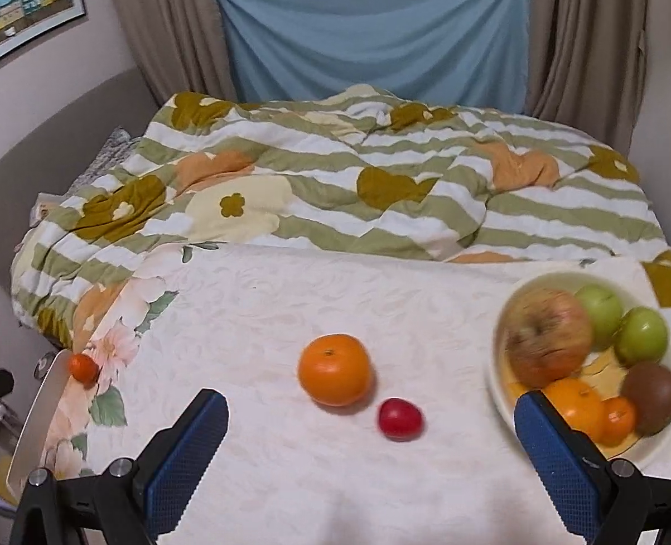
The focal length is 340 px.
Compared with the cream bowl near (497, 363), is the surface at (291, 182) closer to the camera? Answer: no
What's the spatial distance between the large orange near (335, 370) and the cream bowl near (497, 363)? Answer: 0.125 meters
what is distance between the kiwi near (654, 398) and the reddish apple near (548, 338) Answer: 0.109 meters
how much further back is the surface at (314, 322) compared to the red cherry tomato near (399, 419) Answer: 0.098 meters
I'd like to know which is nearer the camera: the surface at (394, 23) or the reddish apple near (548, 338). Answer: the reddish apple near (548, 338)
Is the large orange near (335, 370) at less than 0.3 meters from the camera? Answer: yes
